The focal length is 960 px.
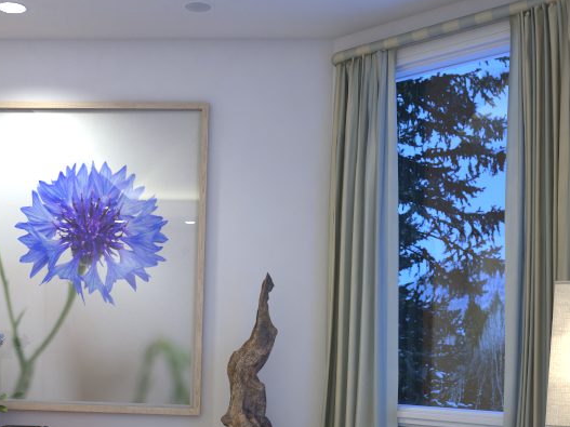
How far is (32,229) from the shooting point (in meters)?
4.50

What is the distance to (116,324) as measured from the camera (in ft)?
14.5

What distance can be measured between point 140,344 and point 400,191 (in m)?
1.38

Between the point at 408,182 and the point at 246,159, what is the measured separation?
0.77m

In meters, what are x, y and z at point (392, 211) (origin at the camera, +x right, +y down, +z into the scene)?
(0.46, 0.00, 4.21)

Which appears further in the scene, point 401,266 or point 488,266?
point 401,266

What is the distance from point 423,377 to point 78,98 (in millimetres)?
2070

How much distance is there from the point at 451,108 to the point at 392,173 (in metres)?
0.36

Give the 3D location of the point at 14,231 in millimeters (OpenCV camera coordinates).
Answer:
(-1285, 83, 4504)

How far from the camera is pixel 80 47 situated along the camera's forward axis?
15.2ft

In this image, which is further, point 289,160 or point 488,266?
point 289,160

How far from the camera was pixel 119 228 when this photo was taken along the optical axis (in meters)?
4.49

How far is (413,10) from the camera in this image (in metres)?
4.25

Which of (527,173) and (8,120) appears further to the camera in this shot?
(8,120)

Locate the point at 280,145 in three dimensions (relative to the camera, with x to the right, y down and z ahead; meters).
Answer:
(-0.02, -0.31, 4.55)

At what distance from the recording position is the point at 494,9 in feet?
12.9

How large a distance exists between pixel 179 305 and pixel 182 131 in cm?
82

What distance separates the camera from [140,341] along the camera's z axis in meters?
4.42

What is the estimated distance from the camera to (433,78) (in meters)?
4.28

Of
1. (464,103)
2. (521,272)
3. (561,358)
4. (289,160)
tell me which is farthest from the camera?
(289,160)

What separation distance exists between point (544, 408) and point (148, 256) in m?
1.91

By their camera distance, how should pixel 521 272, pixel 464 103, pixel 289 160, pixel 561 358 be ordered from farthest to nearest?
pixel 289 160
pixel 464 103
pixel 521 272
pixel 561 358

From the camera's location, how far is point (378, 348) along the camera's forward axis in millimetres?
4100
